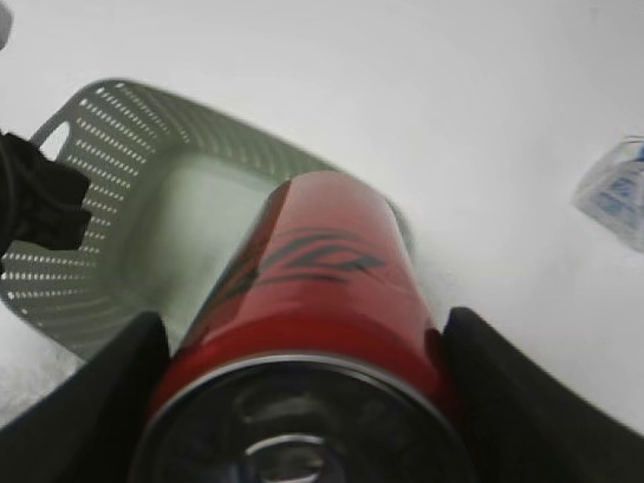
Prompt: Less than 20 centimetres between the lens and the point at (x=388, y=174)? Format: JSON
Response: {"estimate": false}

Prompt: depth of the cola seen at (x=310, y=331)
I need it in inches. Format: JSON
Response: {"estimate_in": 3.7}

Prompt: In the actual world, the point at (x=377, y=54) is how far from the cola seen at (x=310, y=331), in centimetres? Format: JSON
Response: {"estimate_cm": 40.7}

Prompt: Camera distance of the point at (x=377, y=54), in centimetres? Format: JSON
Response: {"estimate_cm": 46.3}

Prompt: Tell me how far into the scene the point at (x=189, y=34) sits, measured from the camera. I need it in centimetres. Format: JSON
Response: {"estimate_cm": 47.7}

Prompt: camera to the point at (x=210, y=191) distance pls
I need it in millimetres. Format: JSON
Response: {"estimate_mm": 445}

